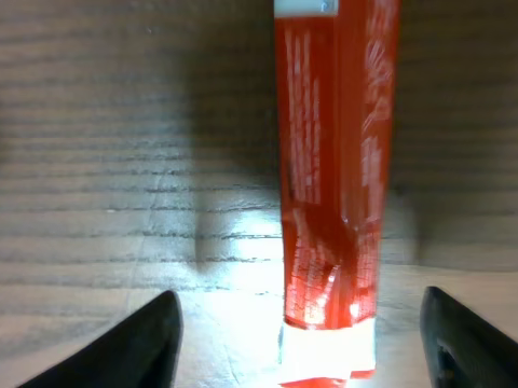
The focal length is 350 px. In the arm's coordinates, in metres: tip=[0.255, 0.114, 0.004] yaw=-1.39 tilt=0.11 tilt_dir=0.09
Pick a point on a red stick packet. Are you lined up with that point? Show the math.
Red stick packet: at (336, 38)
Where the gripper would land: (294, 320)
Gap right in the image ≈ 0.008 m
Gap up in the image ≈ 0.070 m
Image right, in the arm's axes = (cos(yaw), sin(yaw)) = (cos(-1.39), sin(-1.39)) = (0.180, -0.984)
Image up, in the arm's axes = (-sin(yaw), cos(yaw)) = (0.984, 0.180)
Move = gap right × image right + gap up × image up = 0.008 × (0.180, -0.984) + 0.070 × (0.984, 0.180) = (0.070, 0.005) m
Goal = tip + move = (0.255, 0.114) + (0.070, 0.005) = (0.325, 0.119) m
Distance to move = √(0.070² + 0.005²) = 0.070 m
Lined up (within 0.02 m)? 0.070 ≥ 0.02, so no
